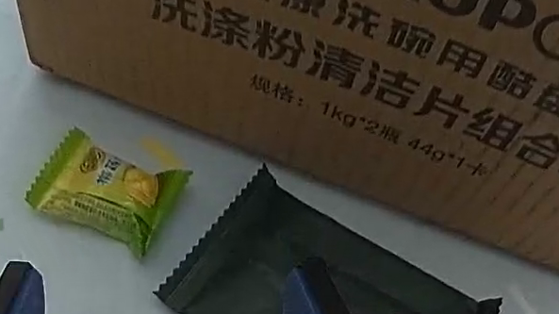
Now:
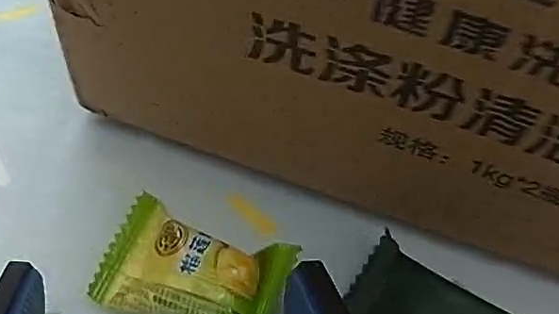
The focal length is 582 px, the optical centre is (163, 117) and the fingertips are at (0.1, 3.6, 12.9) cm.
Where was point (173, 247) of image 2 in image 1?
[93, 166]
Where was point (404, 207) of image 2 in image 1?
[279, 148]
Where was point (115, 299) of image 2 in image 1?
[46, 205]
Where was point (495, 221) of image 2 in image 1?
[352, 160]
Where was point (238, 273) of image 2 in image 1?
[141, 186]
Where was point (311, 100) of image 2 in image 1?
[198, 53]
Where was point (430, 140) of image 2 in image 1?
[287, 84]
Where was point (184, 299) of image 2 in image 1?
[98, 203]
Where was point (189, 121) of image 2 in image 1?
[113, 75]
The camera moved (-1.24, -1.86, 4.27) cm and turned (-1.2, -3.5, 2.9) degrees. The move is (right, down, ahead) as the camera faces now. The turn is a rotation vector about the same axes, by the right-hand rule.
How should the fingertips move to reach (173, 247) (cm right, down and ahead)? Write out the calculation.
Match in image 1: (93, 166)
Lens distortion: small
With the camera's turn undone = (93, 166) rotated by (1.2, 3.5, -2.9) degrees = (131, 156)
Shift in y = 156 - 247 = -91 px
Pixels from centre = 156 - 117 = 39 px
Depth = (focal length * move down - pixels from centre * move ahead) / shift = (582 * (-1.86) - 39 * 4.27) / (-91) = (-1082.52 - 166.53) / (-91) = -1249.05 / (-91) = 13.7 cm
Right of the camera = (x - centre x) * depth / focal length = (173 - 163) * 13.7 / 582 = 0.2 cm
Down from the camera = (y - centre y) * depth / focal length = (247 - 117) * 13.7 / 582 = 3.1 cm
From the fingertips = (right, down, depth) - fingertips = (0.2, 3.1, 13.7) - (0.1, 3.6, 12.9) = (0.1, -0.5, 0.8) cm
Between the fingers? maybe
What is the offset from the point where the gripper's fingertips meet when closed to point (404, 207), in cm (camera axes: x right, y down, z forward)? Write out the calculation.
Match in image 1: (279, 148)
Lens distortion: too large to triangulate
Depth by eye ≈ 13.5 cm
Right of the camera ≈ 6.0 cm
Down from the camera ≈ 2.2 cm
From the fingertips = (right, down, depth) - fingertips = (6.0, 2.2, 13.5) - (0.1, 3.6, 12.9) = (5.9, -1.4, 0.6) cm
Between the fingers? no
